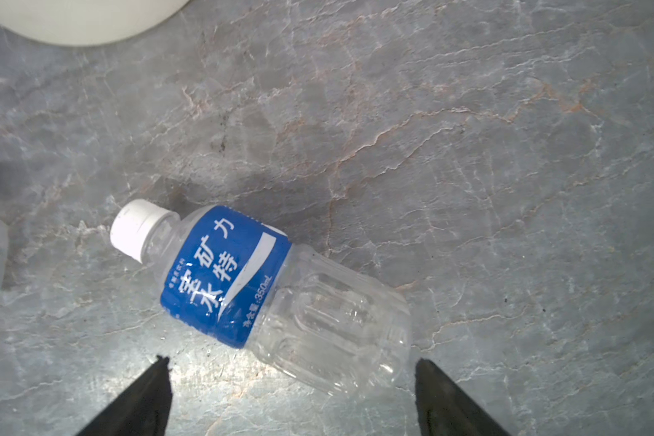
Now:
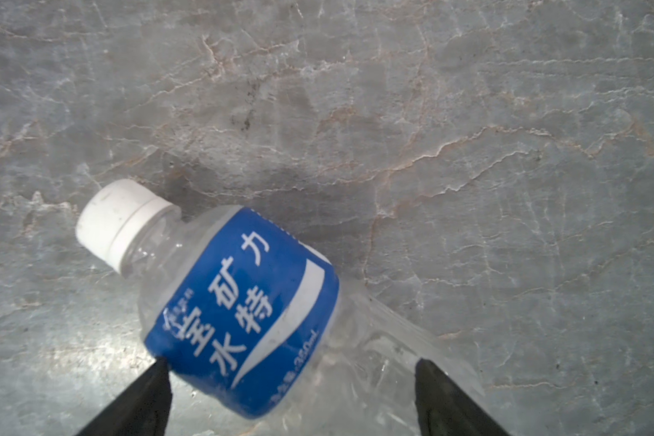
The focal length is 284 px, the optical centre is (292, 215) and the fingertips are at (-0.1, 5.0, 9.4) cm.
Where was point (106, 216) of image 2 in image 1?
[127, 224]
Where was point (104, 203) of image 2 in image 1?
[125, 216]
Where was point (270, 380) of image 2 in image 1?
[241, 311]
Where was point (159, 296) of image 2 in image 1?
[165, 267]
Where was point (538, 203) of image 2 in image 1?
[467, 167]
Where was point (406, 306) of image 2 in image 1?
[366, 267]
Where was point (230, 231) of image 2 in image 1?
[206, 219]
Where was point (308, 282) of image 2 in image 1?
[262, 245]
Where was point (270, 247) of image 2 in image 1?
[234, 226]
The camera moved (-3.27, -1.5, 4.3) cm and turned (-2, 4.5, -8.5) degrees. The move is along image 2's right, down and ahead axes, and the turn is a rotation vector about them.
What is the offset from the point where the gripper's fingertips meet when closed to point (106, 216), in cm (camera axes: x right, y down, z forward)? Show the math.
Match in image 1: (127, 224)
Lens distortion: small
Without the rotation = (127, 224) rotated by (2, -4.5, 8.5) degrees = (97, 187)
Disparity in y = 187 - 216 = -29 px
Pixels from centre = 187 - 215 = -28 px
Depth = (focal length * move down - pixels from centre * move ahead) / disparity = (284 * (-1.5) - (-28) * 4.3) / (-29) = (-426 - (-120.4)) / (-29) = -305.6 / (-29) = 10.5 cm
Right of the camera = (x - centre x) * depth / focal length = (106 - 292) * 10.5 / 284 = -6.9 cm
Down from the camera = (y - centre y) * depth / focal length = (216 - 215) * 10.5 / 284 = 0.0 cm
From the fingertips = (right, down, depth) - fingertips = (-6.9, 0.0, 10.5) - (-0.1, 5.0, 9.4) = (-6.8, -5.0, 1.1) cm
Between the fingers? no
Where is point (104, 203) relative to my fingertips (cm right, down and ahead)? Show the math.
Match in image 1: (125, 216)
Lens distortion: small
Without the rotation = (125, 216) rotated by (2, -4.5, 8.5) degrees = (96, 178)
Disparity in y = 178 - 203 = -25 px
Pixels from centre = 178 - 215 = -37 px
Depth = (focal length * move down - pixels from centre * move ahead) / disparity = (284 * (-1.5) - (-37) * 4.3) / (-25) = (-426 - (-159.1)) / (-25) = -266.9 / (-25) = 10.7 cm
Right of the camera = (x - centre x) * depth / focal length = (104 - 292) * 10.7 / 284 = -7.1 cm
Down from the camera = (y - centre y) * depth / focal length = (203 - 215) * 10.7 / 284 = -0.5 cm
From the fingertips = (right, down, depth) - fingertips = (-7.1, -0.5, 10.7) - (-0.1, 5.0, 9.4) = (-7.0, -5.5, 1.3) cm
Between the fingers? no
